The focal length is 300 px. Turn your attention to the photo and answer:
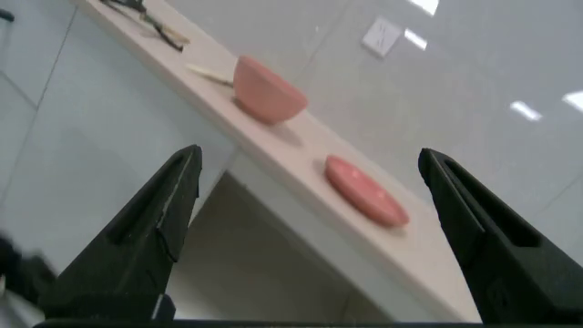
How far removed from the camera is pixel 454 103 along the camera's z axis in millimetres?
871

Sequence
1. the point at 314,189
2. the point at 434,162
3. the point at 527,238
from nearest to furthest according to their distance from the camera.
1. the point at 527,238
2. the point at 434,162
3. the point at 314,189

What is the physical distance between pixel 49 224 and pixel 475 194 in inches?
29.71

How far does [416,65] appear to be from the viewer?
896 millimetres

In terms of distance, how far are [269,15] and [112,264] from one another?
43.54 inches

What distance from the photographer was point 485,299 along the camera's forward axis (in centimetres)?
8.3

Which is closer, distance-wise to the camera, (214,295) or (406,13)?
(214,295)

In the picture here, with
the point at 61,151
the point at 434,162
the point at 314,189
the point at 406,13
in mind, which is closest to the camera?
the point at 434,162

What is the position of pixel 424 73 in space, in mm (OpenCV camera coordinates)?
(402, -267, 891)

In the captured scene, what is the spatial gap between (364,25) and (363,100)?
0.768 ft

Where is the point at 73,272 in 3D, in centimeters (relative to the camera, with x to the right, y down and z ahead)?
(-4.9, 2.5, 6.6)

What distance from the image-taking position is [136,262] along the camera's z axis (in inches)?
2.79

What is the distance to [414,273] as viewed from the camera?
0.388 m

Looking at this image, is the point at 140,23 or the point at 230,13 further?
the point at 230,13

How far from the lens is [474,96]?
2.796 feet

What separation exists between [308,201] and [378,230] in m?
0.122

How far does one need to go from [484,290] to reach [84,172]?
25.30 inches

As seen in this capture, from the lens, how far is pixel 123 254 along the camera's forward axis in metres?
0.071

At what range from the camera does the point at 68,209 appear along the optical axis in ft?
1.881

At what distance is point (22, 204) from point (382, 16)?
105.3 centimetres

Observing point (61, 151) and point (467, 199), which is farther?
point (61, 151)

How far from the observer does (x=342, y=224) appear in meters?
0.396

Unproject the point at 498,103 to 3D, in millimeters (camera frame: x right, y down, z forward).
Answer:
(590, -166, 834)
